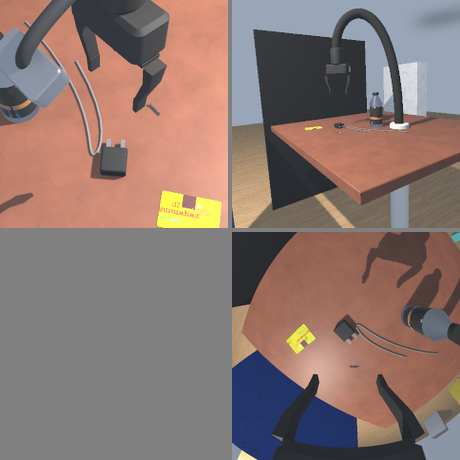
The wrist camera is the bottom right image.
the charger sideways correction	Left: 0.006 m
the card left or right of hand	Left
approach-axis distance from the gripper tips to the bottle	0.050 m
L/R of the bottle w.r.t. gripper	Right
